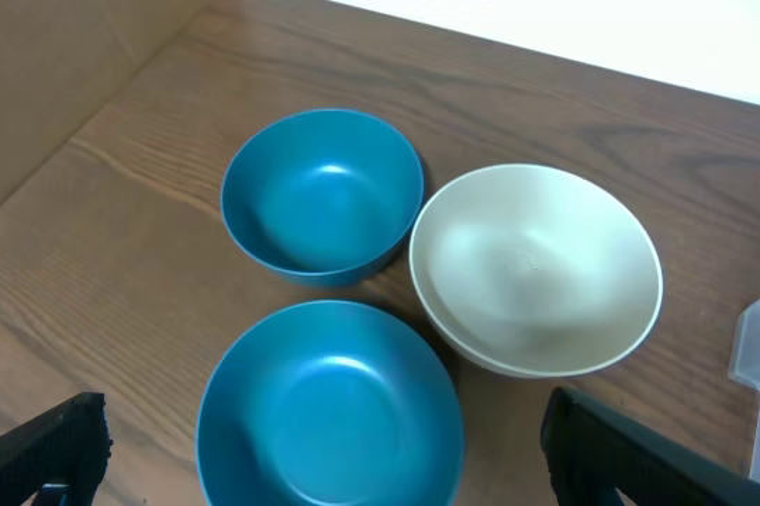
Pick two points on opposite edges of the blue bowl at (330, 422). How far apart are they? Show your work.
Real size ~ 16.7 cm
Edges: (201, 403), (456, 403)
Size in pixels = 456 - 201 = 255 px
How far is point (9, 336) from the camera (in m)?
0.416
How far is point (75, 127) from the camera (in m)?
0.541
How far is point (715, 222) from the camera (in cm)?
38.7
